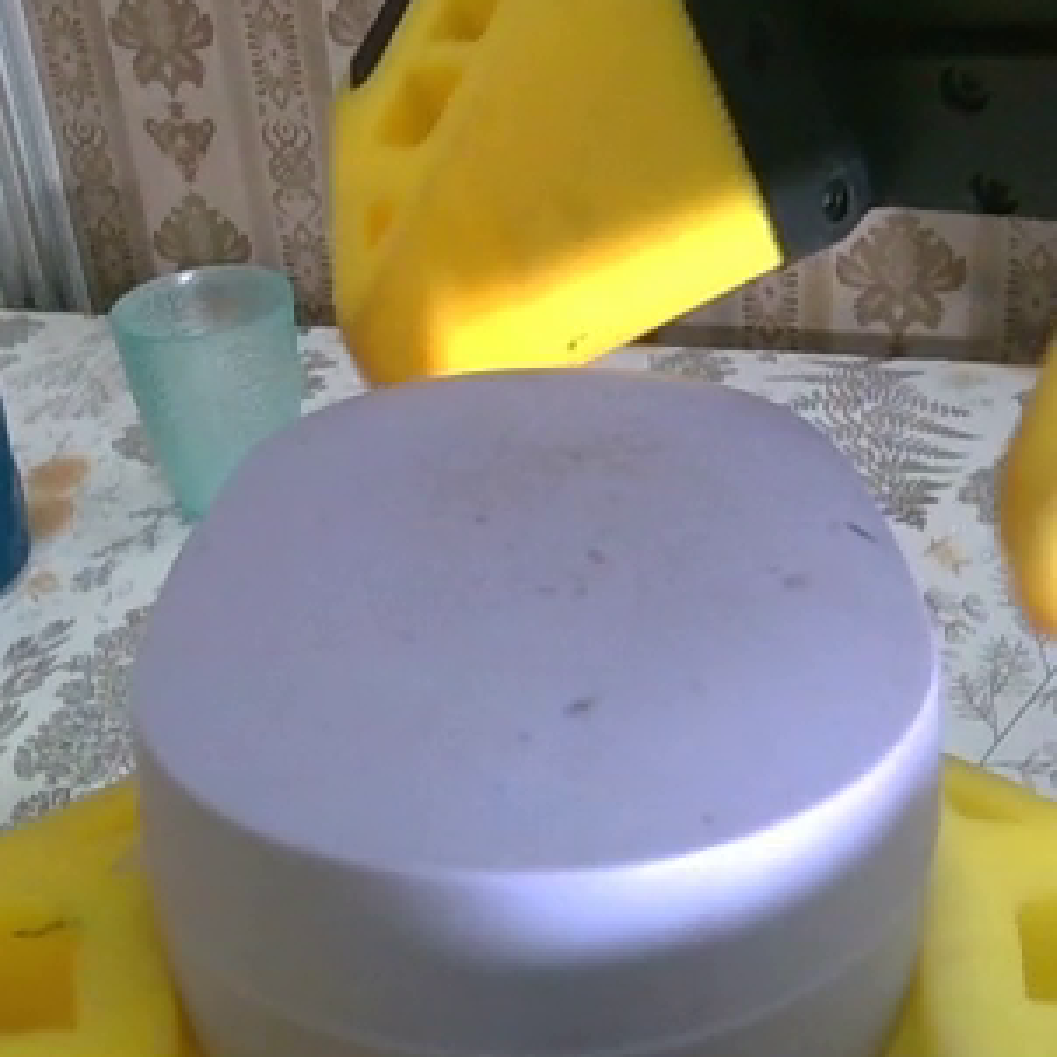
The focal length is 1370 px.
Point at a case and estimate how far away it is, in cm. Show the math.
Position in the image: (537, 694)
Endpoints: (138, 768), (943, 768)
Size in the image = 943 - 138 = 805 px
True size: about 3.5 cm
Distance from the camera = focal length * true size / size in the image = 1370 * 3.5 / 805 = 6.0 cm
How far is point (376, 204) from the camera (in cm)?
13.5
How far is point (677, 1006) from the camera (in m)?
0.052
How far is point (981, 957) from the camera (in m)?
0.062
